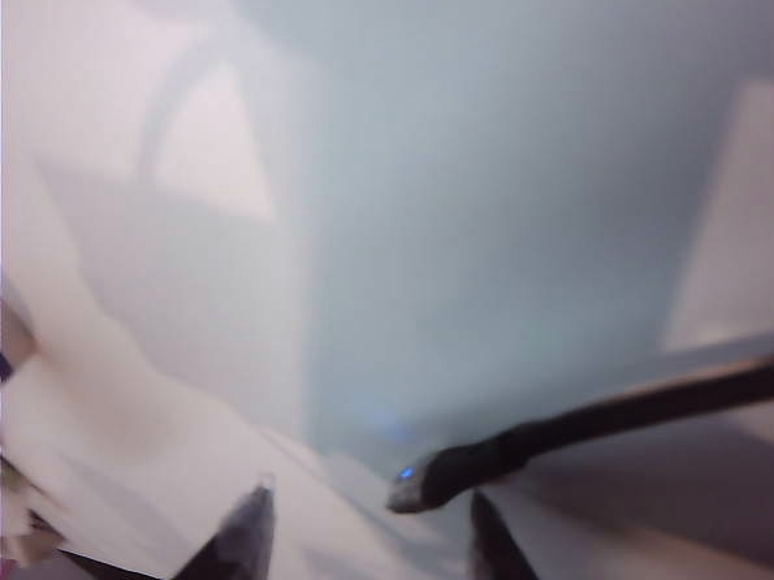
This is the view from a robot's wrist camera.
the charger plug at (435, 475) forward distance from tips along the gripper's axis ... 0.9cm
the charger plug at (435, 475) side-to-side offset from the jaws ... 1.1cm to the right
